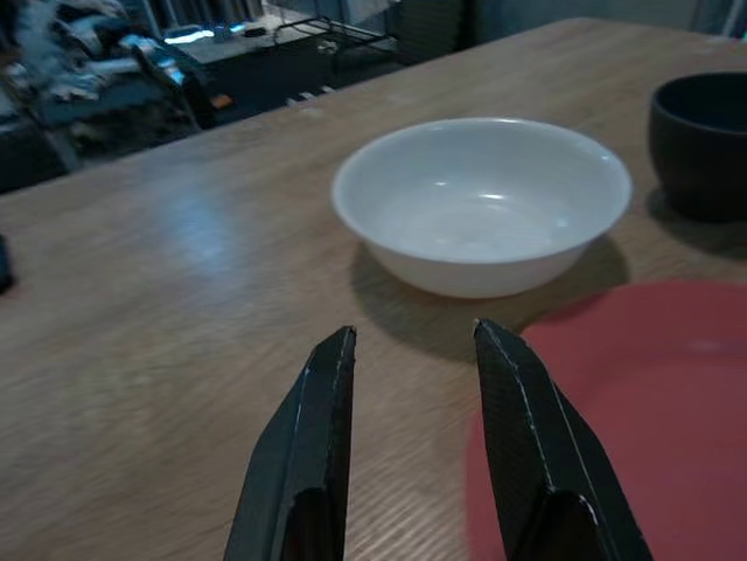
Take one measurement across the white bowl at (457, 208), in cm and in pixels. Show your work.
True size ~ 14.4 cm
Opposite edges: (335, 208), (625, 208)
Size in the image = 625 - 335 = 290 px
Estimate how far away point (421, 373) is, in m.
0.23
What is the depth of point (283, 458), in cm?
6.9
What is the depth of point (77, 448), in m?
0.22
